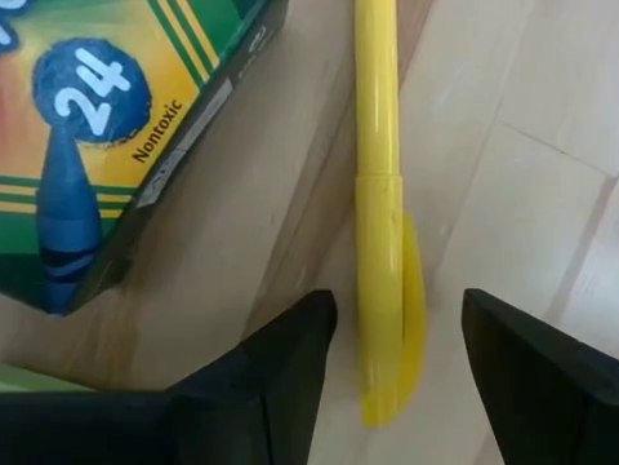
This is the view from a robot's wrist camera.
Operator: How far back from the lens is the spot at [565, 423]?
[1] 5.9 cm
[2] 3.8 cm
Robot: [1] 5.9 cm
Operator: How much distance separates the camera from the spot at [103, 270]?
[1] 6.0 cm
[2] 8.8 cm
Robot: [2] 8.8 cm
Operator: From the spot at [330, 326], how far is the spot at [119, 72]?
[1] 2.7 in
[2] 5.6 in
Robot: [1] 2.7 in
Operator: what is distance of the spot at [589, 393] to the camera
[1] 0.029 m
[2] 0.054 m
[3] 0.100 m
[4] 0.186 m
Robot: [2] 0.054 m
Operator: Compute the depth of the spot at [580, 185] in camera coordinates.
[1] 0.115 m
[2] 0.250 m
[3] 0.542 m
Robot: [1] 0.115 m
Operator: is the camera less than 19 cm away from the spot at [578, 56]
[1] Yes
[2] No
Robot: [1] Yes
